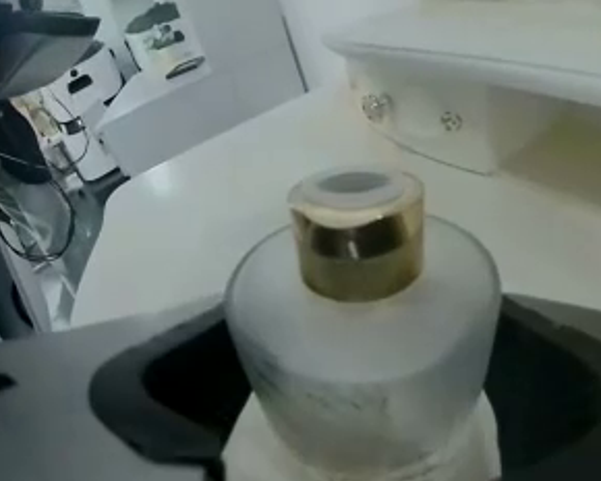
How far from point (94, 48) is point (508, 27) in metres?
2.413

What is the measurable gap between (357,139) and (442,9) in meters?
0.139

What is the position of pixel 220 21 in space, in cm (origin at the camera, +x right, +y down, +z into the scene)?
(-23.9, -55.5, 69.9)

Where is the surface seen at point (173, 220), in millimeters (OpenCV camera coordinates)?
(-117, -14, 291)

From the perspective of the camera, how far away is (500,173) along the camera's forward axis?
0.175m

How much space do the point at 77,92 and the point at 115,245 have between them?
2070 millimetres

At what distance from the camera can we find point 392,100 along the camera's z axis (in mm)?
198

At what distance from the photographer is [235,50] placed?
761 mm

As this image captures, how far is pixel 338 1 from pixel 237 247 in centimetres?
50.1

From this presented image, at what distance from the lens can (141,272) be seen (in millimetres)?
257

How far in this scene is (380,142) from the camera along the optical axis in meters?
0.253

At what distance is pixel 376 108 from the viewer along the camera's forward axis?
0.210 metres

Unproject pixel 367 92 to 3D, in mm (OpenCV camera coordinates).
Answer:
(51, -117, 225)

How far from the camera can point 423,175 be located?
0.205m

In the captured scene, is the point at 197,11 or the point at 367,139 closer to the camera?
the point at 367,139

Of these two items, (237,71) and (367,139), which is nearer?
(367,139)

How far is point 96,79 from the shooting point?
1.723m

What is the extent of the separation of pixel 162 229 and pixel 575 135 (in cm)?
34.9

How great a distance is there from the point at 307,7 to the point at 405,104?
0.589 m

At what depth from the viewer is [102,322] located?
23.1 centimetres

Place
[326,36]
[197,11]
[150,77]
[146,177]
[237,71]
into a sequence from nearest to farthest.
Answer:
[326,36]
[146,177]
[197,11]
[237,71]
[150,77]

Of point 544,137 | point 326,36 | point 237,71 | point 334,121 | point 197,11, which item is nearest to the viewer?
point 544,137

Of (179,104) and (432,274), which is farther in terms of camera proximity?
(179,104)
